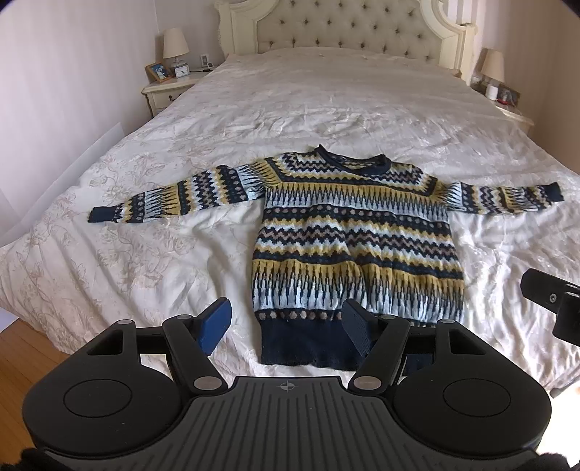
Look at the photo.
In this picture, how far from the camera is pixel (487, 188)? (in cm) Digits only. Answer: 53.7
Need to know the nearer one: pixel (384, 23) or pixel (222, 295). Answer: pixel (222, 295)
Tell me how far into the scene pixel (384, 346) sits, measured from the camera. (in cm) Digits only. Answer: 7.6
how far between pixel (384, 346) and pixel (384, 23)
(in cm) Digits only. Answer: 198.3
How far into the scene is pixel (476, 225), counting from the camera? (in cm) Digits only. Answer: 48.7
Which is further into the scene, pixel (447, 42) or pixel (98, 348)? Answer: pixel (447, 42)
